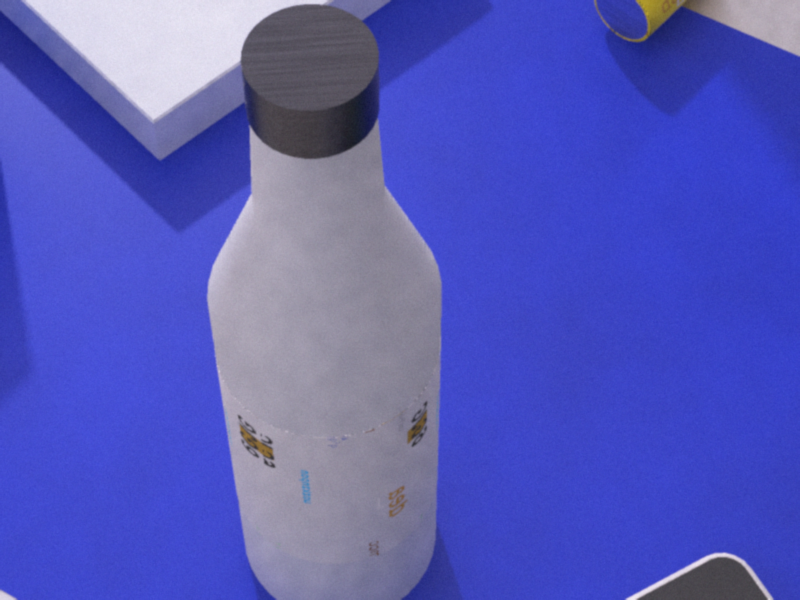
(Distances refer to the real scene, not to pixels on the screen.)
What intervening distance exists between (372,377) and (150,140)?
0.763 ft

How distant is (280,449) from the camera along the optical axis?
0.525m

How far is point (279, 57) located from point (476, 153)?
28.0 cm

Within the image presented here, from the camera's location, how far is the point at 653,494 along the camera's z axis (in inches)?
24.97

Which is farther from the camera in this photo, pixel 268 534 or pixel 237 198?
pixel 237 198

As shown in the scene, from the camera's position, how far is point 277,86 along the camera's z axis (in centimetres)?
42.9

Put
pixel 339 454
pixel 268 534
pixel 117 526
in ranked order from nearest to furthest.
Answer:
pixel 339 454
pixel 268 534
pixel 117 526

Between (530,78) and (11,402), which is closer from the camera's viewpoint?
(11,402)

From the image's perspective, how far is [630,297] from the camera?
26.56 inches

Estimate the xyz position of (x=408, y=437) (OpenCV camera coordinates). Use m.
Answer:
(0.002, 0.037, 0.533)

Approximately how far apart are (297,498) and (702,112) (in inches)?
9.86

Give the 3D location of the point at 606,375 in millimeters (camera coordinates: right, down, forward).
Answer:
(68, 25, 658)

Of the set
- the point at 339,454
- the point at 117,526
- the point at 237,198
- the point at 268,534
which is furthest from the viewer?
the point at 237,198

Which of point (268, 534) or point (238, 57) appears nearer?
point (268, 534)

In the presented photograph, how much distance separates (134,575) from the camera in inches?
24.39

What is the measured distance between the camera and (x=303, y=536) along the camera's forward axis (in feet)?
1.854

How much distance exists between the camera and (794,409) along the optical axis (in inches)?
25.63

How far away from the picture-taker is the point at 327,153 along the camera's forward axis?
0.439 m

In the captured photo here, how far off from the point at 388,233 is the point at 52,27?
0.273 m

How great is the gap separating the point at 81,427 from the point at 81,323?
4.0 cm

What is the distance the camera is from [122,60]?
0.702 m

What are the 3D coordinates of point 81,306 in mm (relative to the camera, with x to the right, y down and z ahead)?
(-107, 2, 673)

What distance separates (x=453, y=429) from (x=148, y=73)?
0.552 ft
